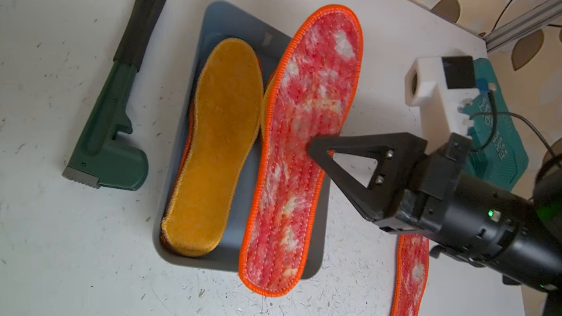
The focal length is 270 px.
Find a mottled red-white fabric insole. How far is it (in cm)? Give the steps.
Location: (314, 89)
Edges: (254, 291), (338, 5)
Size in the image = √((338 - 254)² + (291 - 5)²) = 298 px
Physical size ≈ 24.2 cm
Distance from the camera = focal length × physical size / size in the image = 270 × 24.2 / 298 = 21.9 cm
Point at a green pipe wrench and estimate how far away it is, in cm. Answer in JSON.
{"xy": [105, 163], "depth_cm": 24.1}
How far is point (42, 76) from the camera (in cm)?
24.5
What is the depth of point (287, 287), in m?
0.234
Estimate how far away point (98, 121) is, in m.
0.249
